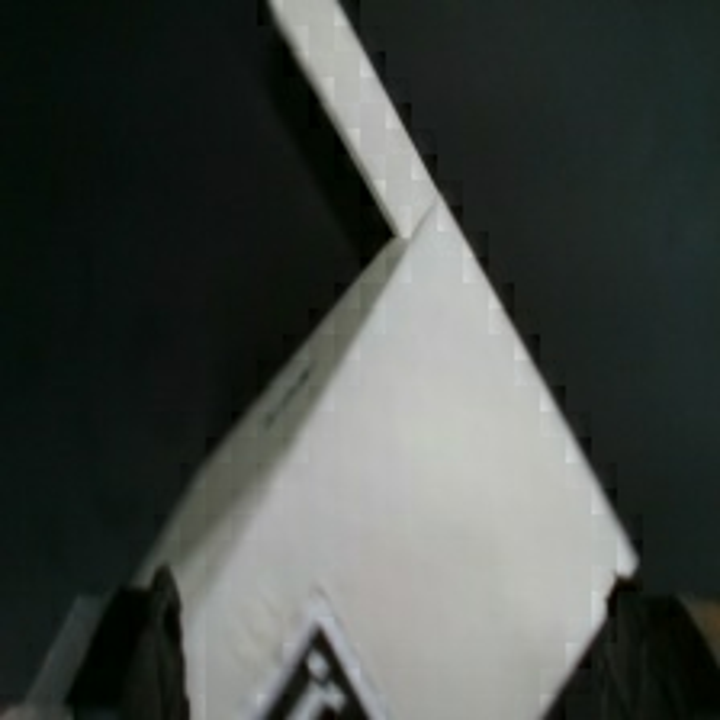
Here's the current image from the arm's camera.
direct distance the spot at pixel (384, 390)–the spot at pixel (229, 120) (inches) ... 7.3
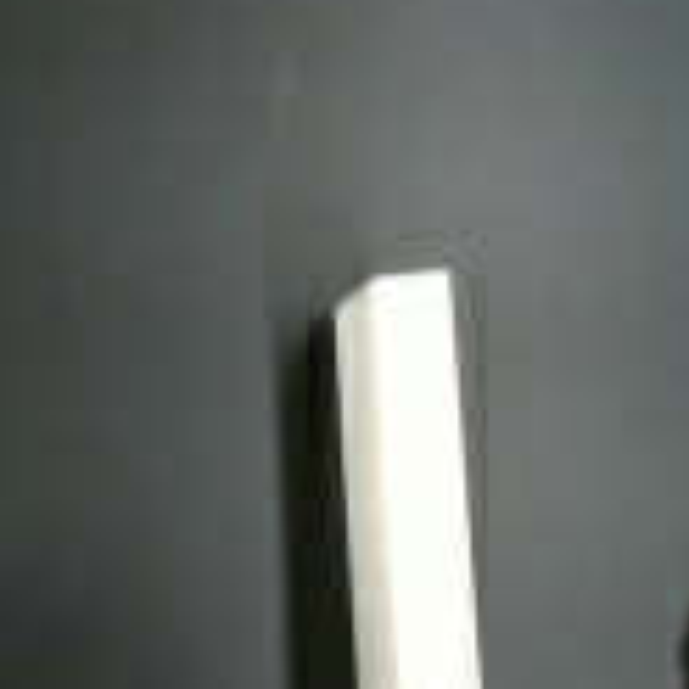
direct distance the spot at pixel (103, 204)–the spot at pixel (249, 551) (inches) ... 2.5
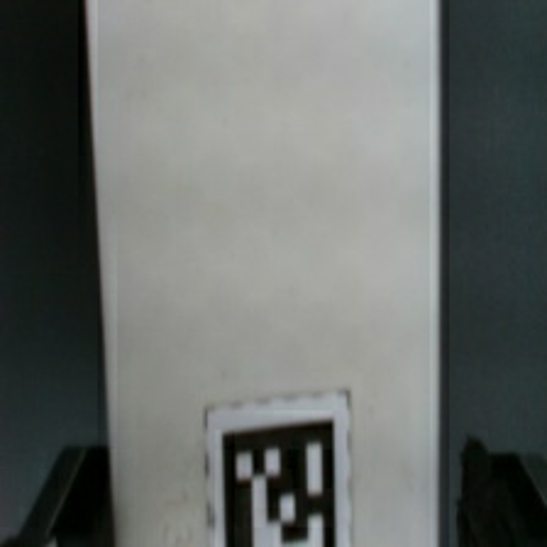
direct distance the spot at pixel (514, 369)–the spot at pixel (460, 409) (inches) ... 0.6
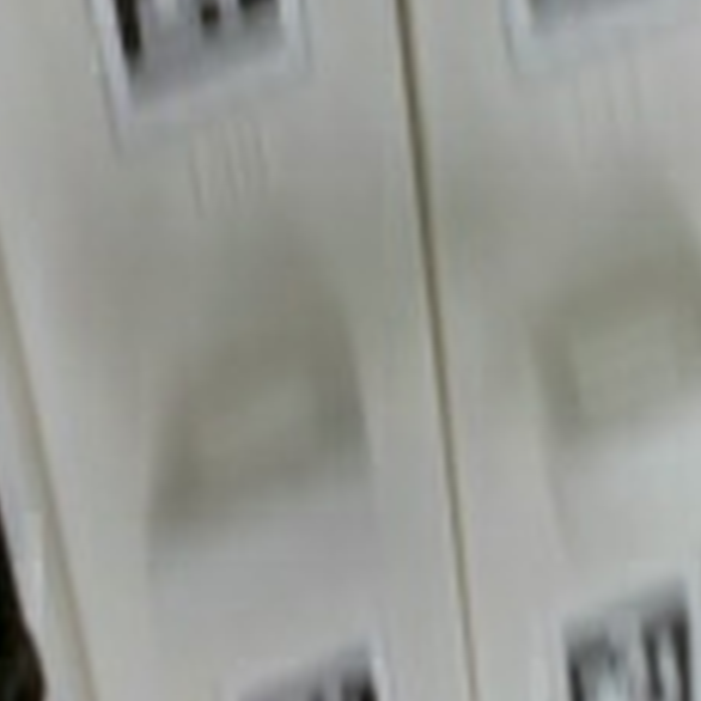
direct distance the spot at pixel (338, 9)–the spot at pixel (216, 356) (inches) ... 1.2
